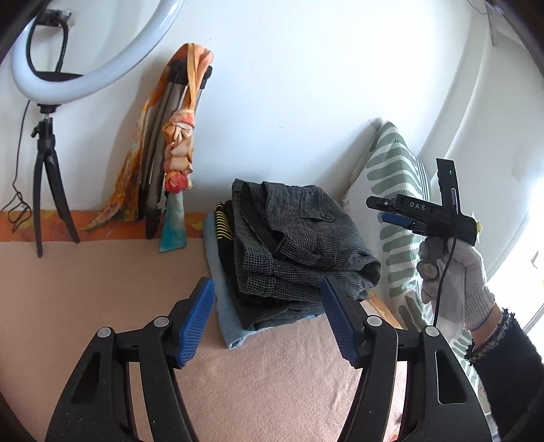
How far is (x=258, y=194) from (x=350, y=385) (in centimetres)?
36.1

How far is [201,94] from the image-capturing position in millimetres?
290

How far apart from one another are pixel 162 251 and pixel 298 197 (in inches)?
10.29

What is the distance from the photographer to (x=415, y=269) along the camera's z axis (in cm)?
46.9

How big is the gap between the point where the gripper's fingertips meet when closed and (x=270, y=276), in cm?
8.7

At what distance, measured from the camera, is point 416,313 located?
0.442 metres

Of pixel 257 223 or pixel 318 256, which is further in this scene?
pixel 257 223

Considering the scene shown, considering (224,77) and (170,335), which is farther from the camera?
(224,77)

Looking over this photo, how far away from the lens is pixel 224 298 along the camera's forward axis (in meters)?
0.271

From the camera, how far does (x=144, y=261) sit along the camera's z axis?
11.43 inches

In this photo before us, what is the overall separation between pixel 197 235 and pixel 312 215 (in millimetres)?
225

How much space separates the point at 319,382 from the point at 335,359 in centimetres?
5.8

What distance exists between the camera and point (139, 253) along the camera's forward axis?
297mm

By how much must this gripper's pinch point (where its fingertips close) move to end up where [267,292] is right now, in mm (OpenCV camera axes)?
(0, 34, 79)

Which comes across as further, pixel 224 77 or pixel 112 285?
pixel 224 77

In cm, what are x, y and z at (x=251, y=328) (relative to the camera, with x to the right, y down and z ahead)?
(-2.1, 12.8, 24.1)

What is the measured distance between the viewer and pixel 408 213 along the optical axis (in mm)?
222

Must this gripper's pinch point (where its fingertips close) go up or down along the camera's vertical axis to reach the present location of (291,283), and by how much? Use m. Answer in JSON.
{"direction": "down", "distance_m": 0.029}

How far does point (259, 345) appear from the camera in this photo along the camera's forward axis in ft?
0.871

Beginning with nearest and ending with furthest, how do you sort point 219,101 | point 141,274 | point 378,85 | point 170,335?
point 170,335, point 141,274, point 219,101, point 378,85

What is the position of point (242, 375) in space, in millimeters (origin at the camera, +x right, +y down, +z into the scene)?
(-32, 192, 218)

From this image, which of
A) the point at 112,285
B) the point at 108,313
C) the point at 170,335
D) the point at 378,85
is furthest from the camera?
the point at 378,85

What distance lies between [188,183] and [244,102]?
0.187 m

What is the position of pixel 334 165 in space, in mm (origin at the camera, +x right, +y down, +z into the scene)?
(195, -178, 572)

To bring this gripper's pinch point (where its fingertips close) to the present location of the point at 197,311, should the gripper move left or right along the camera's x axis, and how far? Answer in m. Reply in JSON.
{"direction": "left", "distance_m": 0.031}

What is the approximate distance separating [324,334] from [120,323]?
321mm

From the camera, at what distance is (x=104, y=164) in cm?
27.5
